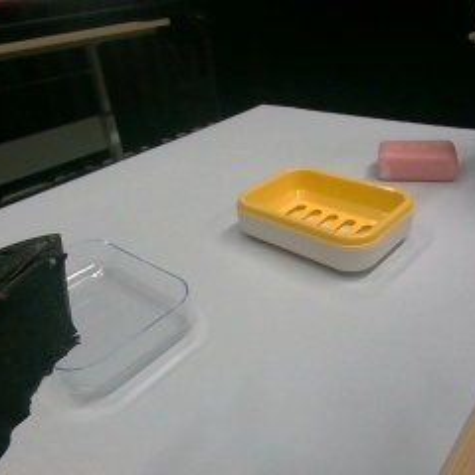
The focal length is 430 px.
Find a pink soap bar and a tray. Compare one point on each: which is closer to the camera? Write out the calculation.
Pink soap bar: at (416, 161), depth ~ 43.3 cm
Tray: at (337, 218), depth ~ 37.4 cm
Depths: 37.4 < 43.3
Closer: tray
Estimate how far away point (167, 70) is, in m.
2.062
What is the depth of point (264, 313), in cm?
29.4
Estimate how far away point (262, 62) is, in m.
1.252
